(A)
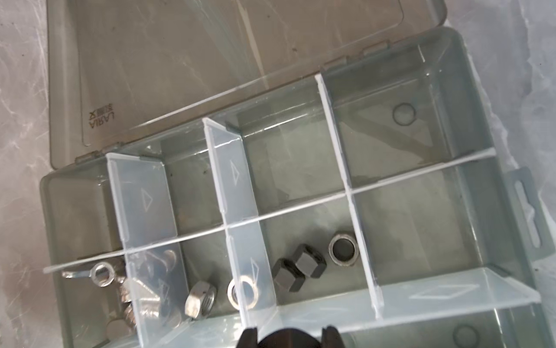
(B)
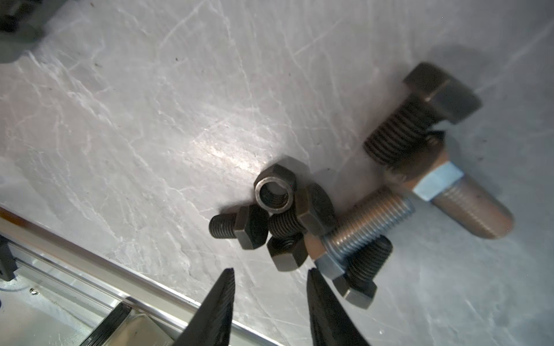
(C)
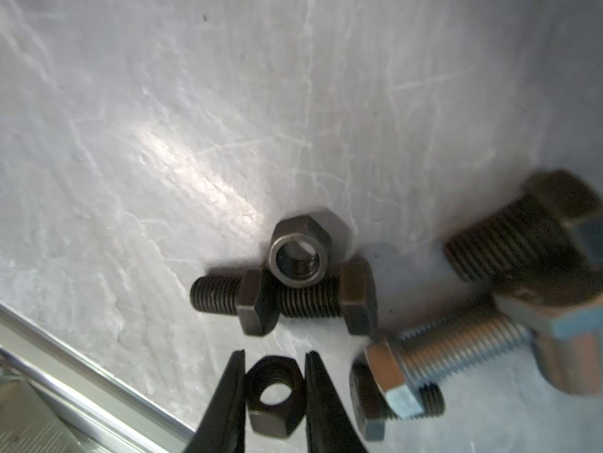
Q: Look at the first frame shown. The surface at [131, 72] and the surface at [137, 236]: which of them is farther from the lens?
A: Of the surface at [131, 72] and the surface at [137, 236], the more distant from the viewpoint is the surface at [131, 72].
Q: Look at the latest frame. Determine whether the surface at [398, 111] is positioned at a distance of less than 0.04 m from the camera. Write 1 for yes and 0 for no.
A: 0
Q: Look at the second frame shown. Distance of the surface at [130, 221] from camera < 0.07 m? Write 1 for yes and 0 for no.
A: 0
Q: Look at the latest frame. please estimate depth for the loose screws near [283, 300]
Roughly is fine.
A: The camera sees the loose screws near [283, 300] at a depth of 0.09 m.
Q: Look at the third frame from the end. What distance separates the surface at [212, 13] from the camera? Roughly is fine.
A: The estimated depth of the surface at [212, 13] from the camera is 0.25 m.
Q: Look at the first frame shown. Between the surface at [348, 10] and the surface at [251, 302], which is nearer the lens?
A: When the surface at [251, 302] and the surface at [348, 10] are compared by distance to the camera, the closer is the surface at [251, 302].
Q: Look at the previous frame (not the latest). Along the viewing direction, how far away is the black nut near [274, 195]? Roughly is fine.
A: The camera sees the black nut near [274, 195] at a depth of 0.11 m.
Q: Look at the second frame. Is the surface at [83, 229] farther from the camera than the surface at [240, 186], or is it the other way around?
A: As for the surface at [83, 229] and the surface at [240, 186], the farther away is the surface at [83, 229].
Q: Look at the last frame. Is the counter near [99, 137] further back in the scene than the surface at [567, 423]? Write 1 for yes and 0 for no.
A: 0
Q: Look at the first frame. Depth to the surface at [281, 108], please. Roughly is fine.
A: The distance between the lens and the surface at [281, 108] is 0.22 m.
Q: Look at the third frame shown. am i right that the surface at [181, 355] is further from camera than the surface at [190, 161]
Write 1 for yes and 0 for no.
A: 1
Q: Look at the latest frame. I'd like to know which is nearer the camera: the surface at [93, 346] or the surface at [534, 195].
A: Checking the surface at [93, 346] against the surface at [534, 195], the one with less depth is the surface at [534, 195].
